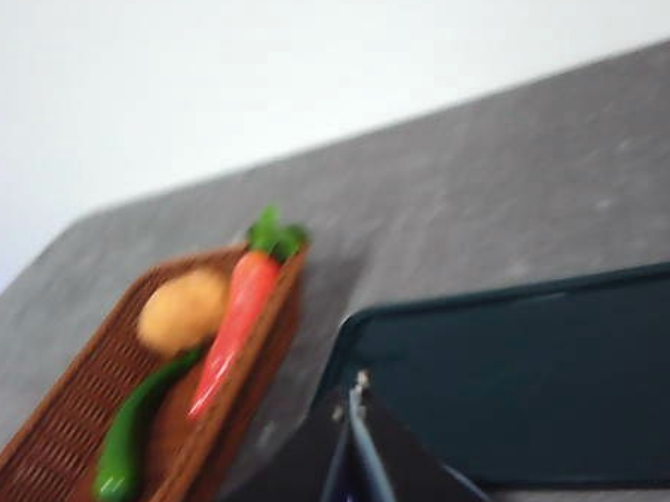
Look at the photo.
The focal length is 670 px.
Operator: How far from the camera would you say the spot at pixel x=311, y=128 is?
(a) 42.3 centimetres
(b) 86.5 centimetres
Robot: (b)
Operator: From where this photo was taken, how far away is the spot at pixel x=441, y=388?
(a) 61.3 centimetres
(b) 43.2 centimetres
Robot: (b)
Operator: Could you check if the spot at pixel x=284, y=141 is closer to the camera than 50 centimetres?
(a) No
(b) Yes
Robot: (a)
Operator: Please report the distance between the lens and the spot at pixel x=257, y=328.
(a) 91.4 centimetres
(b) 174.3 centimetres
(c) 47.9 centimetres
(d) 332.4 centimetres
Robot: (c)
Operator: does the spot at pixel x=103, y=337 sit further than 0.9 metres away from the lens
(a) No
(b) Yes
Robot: (a)
